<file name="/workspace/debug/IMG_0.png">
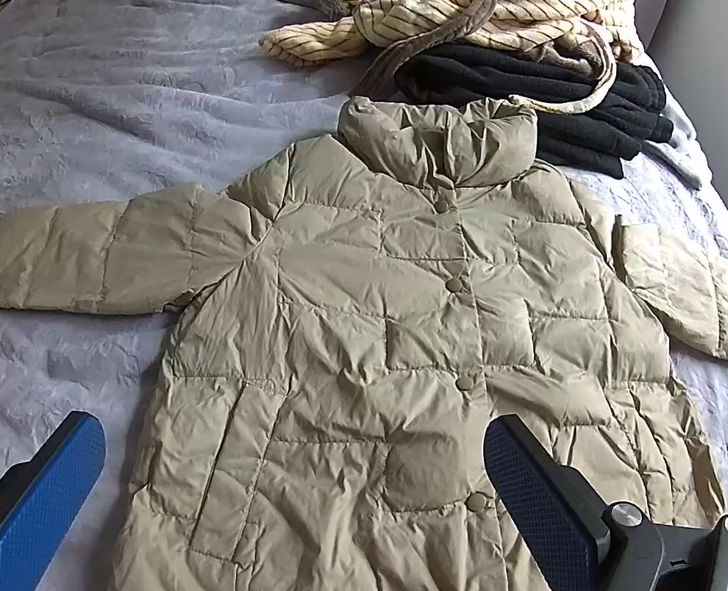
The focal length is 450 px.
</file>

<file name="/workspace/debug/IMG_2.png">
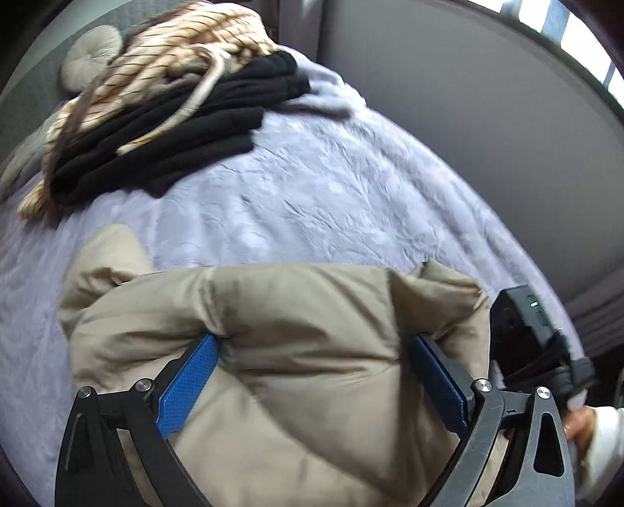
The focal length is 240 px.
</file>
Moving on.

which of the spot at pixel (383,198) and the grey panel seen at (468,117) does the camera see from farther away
I think the grey panel seen at (468,117).

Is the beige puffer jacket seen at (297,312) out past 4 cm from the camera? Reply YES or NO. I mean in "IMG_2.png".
YES.

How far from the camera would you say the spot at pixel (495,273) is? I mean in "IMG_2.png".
Close to 22.7 cm.

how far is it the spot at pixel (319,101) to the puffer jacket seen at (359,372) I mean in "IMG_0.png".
Close to 43.8 cm.

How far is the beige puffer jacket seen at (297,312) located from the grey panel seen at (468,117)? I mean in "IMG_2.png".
Around 83.9 cm, point to point.

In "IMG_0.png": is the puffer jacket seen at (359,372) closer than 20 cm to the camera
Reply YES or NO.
NO.

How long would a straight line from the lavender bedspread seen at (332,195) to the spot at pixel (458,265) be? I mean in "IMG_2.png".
About 16.3 cm, straight-line.

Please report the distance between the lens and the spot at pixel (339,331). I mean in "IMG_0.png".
That's 41.0 cm.

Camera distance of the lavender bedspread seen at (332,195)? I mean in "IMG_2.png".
27.8 cm, roughly.

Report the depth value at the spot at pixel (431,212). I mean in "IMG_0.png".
Around 50.7 cm.

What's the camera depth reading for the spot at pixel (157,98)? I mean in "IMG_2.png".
The depth is 26.5 cm.

